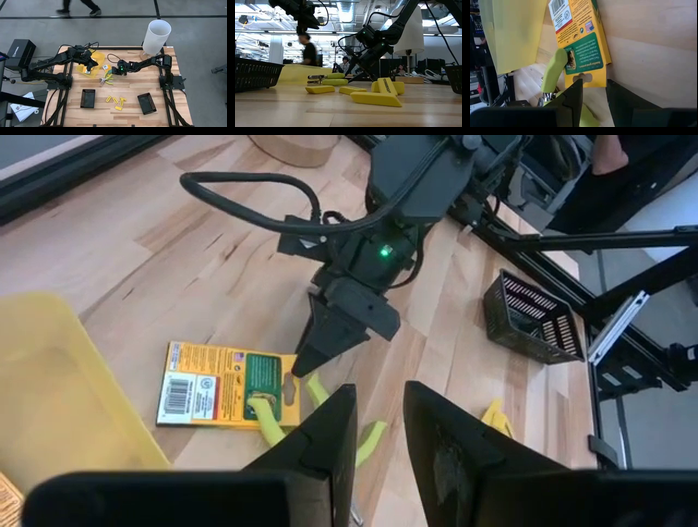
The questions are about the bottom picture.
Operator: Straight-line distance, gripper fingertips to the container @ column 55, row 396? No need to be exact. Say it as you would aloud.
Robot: twenty-seven centimetres
